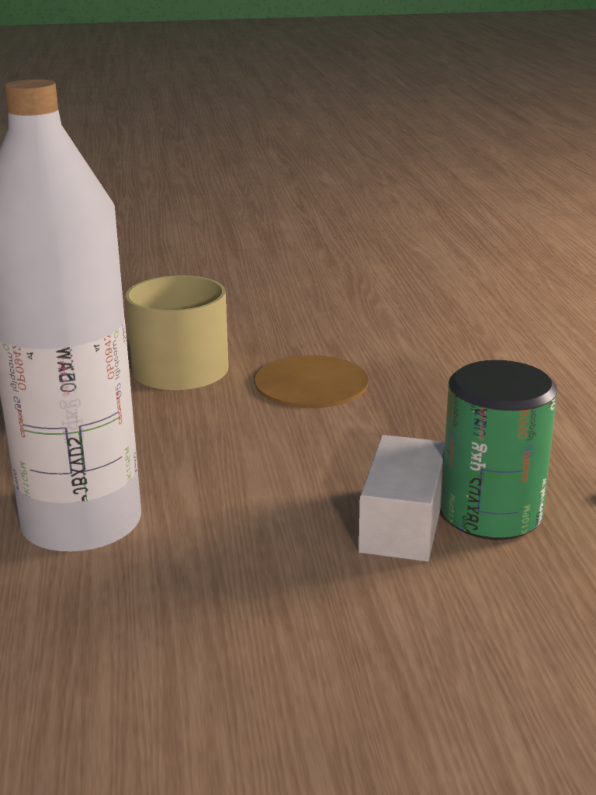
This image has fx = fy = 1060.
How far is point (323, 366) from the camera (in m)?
1.003
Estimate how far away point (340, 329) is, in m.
1.092
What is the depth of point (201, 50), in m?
2.758
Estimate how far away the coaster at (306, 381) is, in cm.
96.6
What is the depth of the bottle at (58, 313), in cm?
70.8
